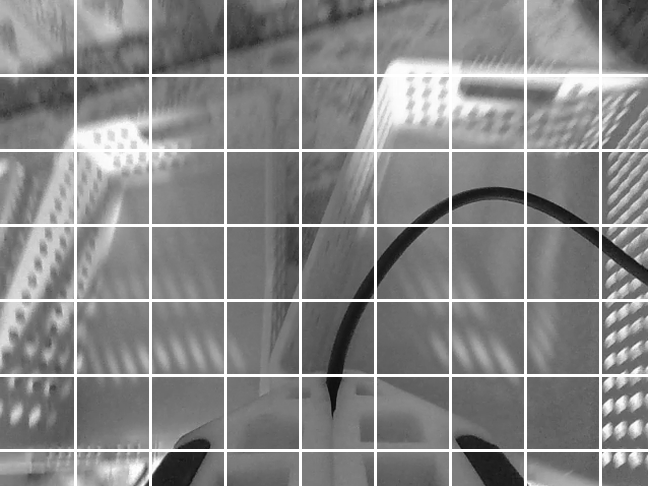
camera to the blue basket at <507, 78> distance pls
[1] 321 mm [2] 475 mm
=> 1
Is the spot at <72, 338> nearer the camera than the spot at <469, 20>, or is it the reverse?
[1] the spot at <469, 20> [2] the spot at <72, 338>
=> 2
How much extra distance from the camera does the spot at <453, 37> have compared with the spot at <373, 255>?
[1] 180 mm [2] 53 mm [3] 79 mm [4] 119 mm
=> 4
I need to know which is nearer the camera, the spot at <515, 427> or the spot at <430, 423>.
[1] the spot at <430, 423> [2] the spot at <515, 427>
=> 1
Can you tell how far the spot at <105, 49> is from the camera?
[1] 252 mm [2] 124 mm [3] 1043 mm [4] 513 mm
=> 4
